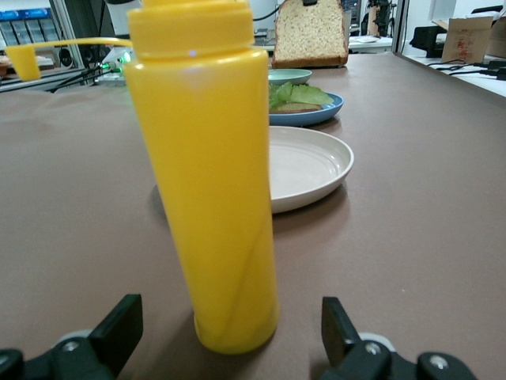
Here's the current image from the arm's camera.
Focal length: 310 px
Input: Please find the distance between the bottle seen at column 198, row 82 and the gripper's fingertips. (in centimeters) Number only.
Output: 11.9
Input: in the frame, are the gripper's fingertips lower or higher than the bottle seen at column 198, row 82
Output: lower
